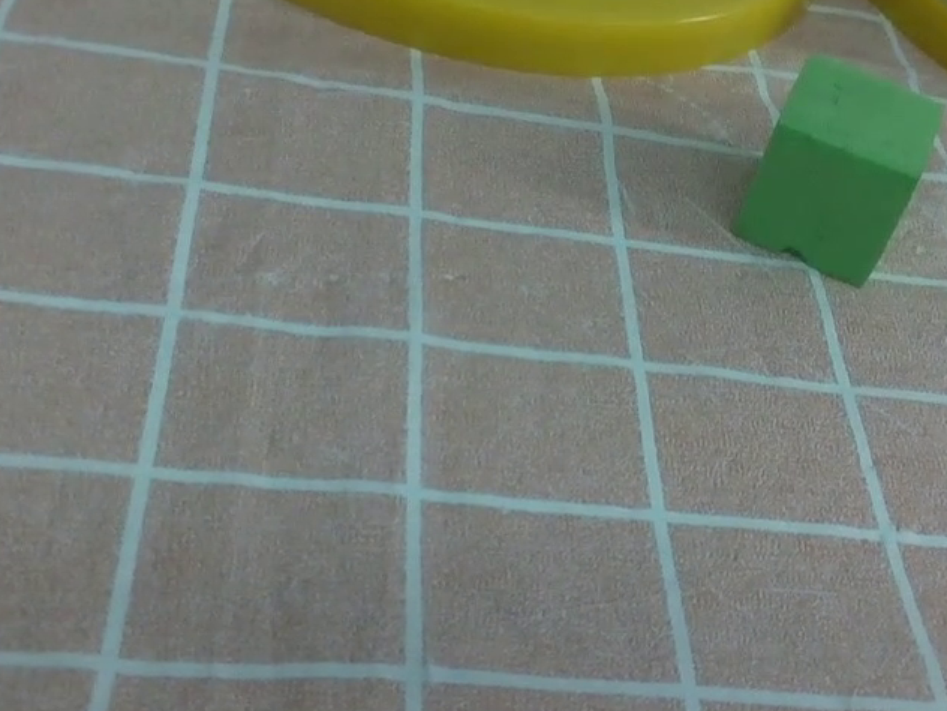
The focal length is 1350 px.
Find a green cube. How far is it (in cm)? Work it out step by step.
Position in the image: (848, 153)
Opposite edges: (801, 259), (880, 78)
Size in the image = sqrt((880 - 801)**2 + (259 - 78)**2) = 197 px
Physical size ~ 4.6 cm
Depth = focal length * physical size / size in the image = 1350 * 4.6 / 197 = 31.5 cm
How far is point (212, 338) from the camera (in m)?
0.270
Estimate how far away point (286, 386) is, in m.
0.266
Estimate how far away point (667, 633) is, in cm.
24.6
